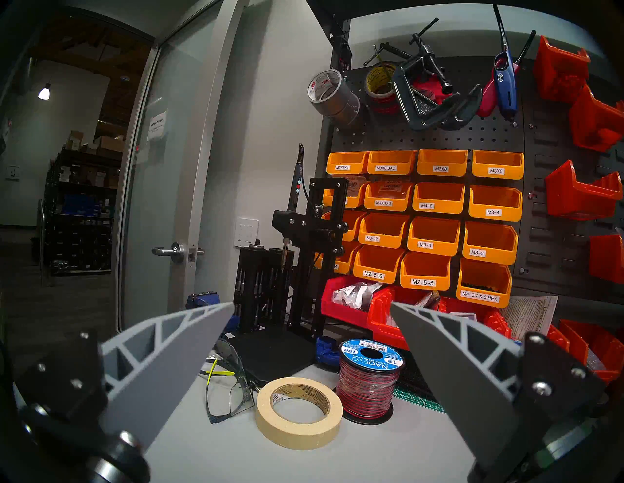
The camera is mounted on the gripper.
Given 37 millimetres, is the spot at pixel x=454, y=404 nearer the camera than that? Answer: No
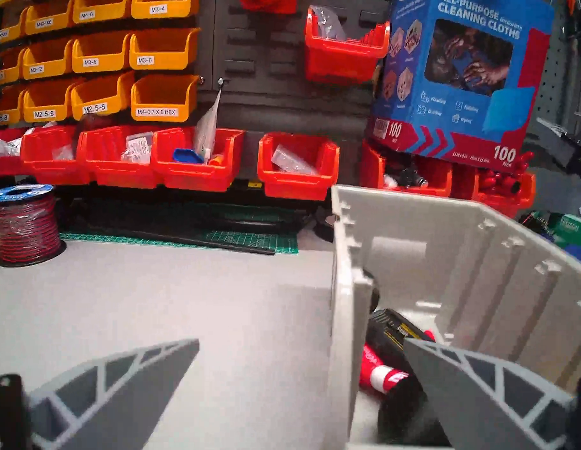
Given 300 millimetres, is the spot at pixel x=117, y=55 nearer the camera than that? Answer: No
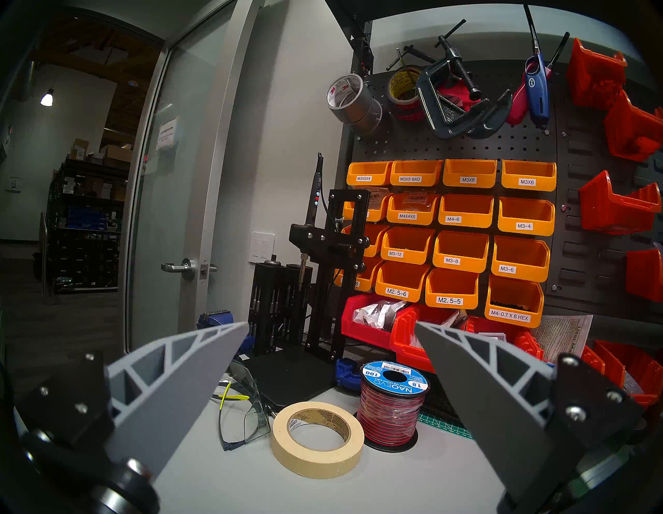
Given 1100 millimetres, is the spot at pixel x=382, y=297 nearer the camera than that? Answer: Yes
